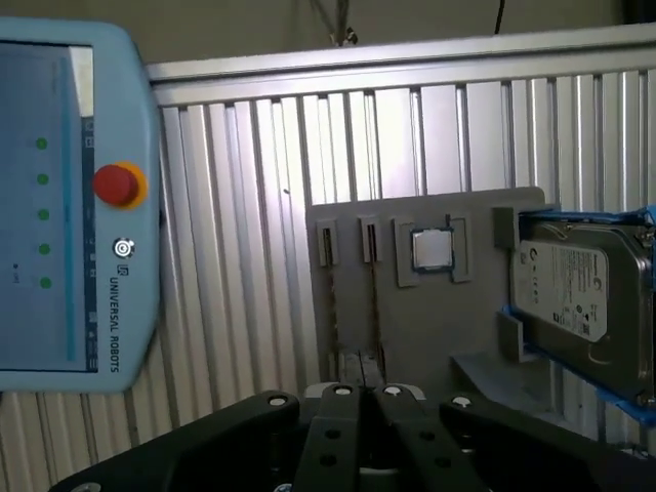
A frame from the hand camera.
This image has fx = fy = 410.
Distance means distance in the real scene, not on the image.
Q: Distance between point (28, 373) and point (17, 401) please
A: 65 millimetres.
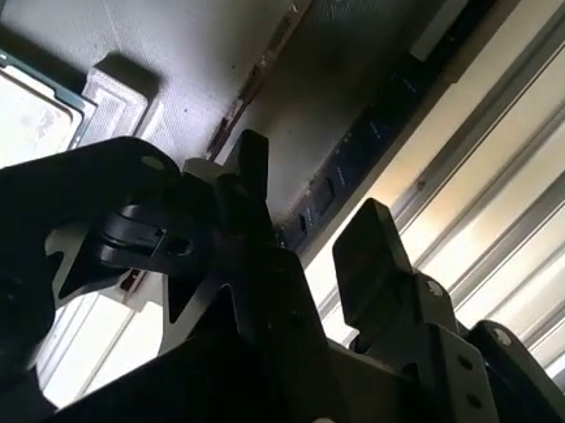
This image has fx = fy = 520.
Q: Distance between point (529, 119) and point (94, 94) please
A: 132 millimetres.
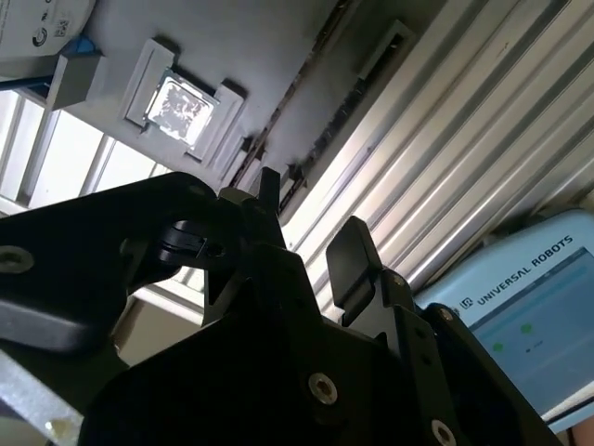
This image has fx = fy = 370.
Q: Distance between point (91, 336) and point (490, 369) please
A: 91 millimetres.
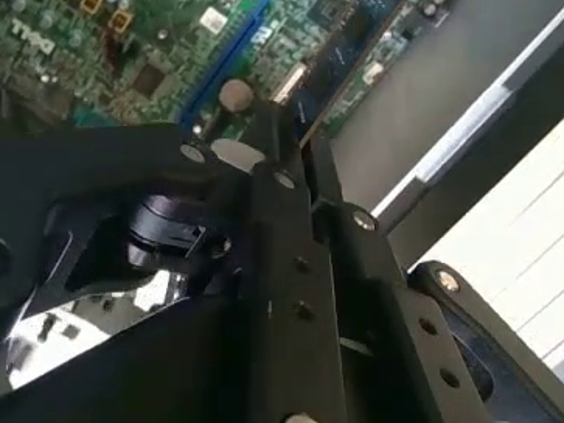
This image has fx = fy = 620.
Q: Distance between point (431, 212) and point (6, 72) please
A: 269 millimetres.
